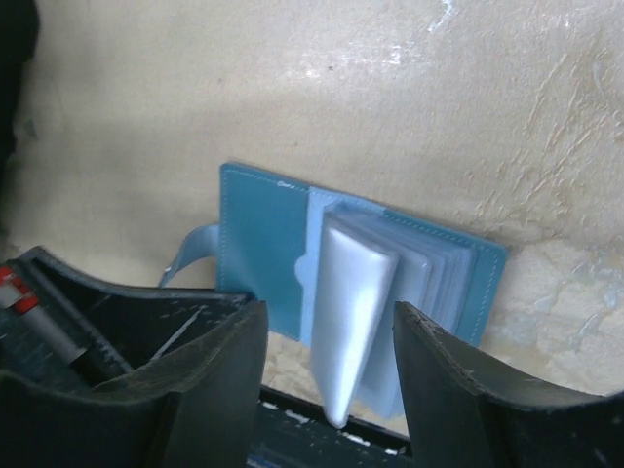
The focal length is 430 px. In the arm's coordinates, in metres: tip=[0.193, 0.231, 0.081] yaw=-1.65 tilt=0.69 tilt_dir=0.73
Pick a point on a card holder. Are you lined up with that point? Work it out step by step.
Card holder: at (266, 246)
Where the gripper would land if it went straight down: (368, 280)
Offset right in the image ≈ -0.080 m
Offset up in the image ≈ -0.011 m (as if seen from straight overhead; perspective puts the point's pixel above the landing spot)
Image right, in the arm's axes = (cos(yaw), sin(yaw)) = (cos(-1.65), sin(-1.65)) = (-0.079, -0.997)
Image up, in the arm's axes = (-sin(yaw), cos(yaw)) = (0.997, -0.079)
Move = offset right × image right + offset up × image up = -0.080 × (-0.079, -0.997) + (-0.011) × (0.997, -0.079) = (-0.005, 0.081) m
Target = tip + move = (0.193, 0.231) + (-0.005, 0.081) = (0.188, 0.312) m
Distance to move = √((-0.005)² + 0.081²) = 0.081 m
Lined up (within 0.02 m)? 0.081 ≥ 0.02, so no
